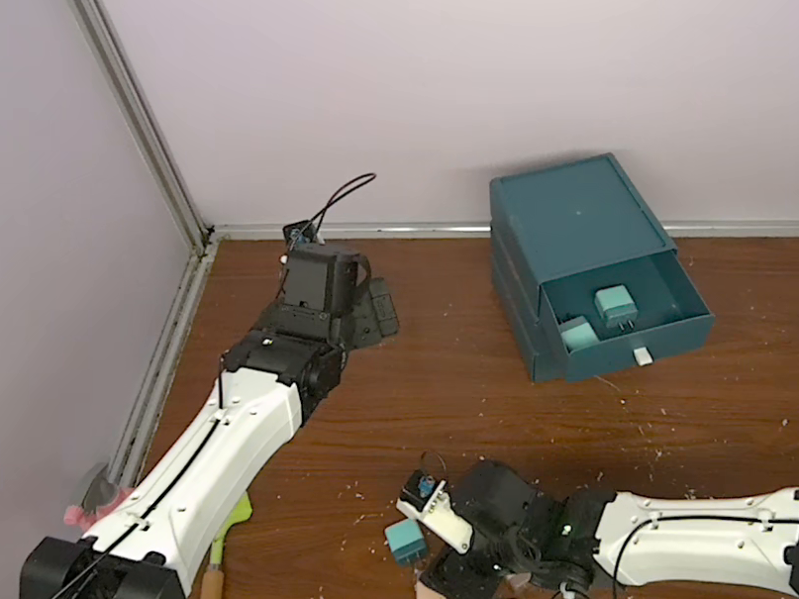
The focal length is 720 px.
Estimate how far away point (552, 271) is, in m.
0.88
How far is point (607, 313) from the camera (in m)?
0.90
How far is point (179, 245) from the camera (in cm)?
125.6
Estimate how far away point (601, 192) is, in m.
0.97
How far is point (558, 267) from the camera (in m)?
0.88
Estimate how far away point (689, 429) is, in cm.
99.6
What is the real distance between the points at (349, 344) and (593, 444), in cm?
41.9
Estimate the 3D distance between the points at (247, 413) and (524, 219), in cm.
49.3
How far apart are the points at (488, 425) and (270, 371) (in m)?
0.47
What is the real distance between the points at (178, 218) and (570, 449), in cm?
76.2
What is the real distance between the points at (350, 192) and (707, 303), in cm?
44.4
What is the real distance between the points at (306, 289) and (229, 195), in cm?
67.5
